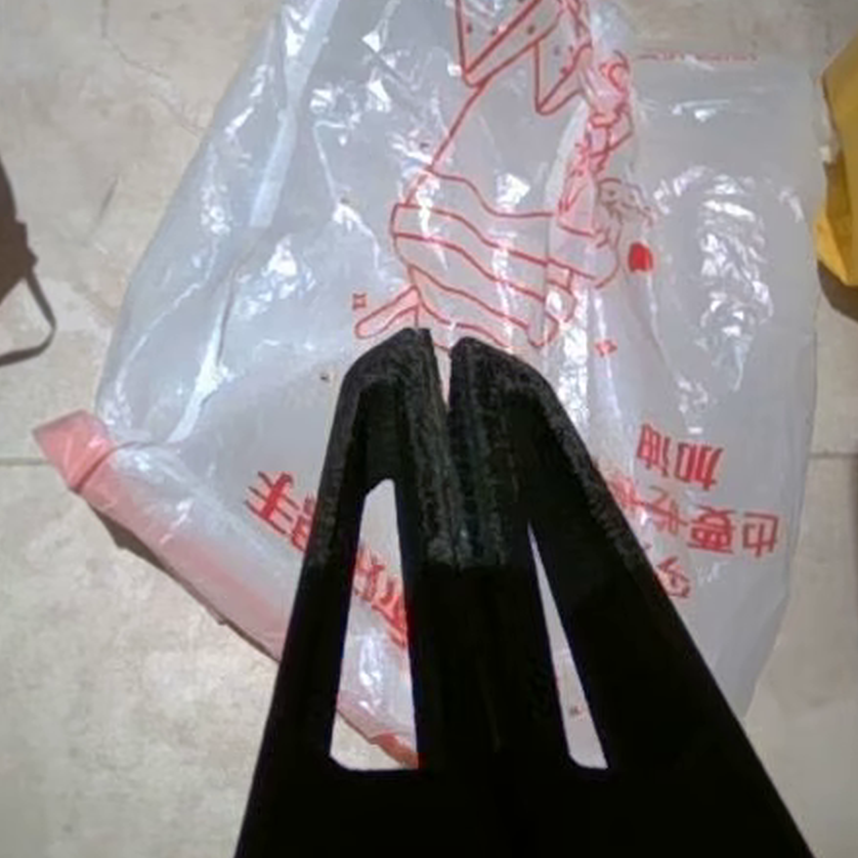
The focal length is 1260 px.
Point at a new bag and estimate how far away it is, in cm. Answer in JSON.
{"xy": [499, 305], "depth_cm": 62.2}
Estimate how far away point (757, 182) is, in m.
0.60
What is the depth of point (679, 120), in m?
0.62
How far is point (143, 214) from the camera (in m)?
0.70
